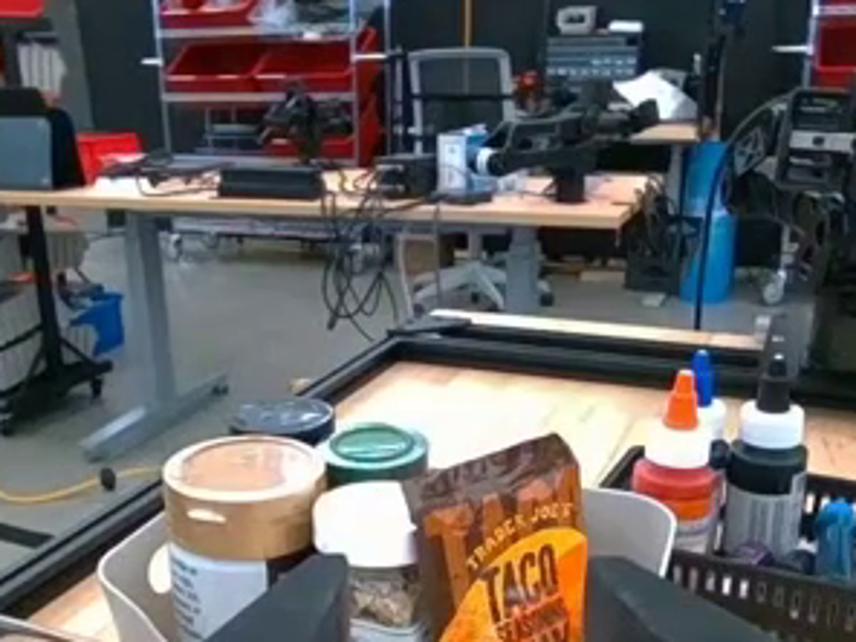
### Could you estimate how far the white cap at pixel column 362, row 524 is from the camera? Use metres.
0.303 m.

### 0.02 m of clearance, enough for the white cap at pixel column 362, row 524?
Nope.

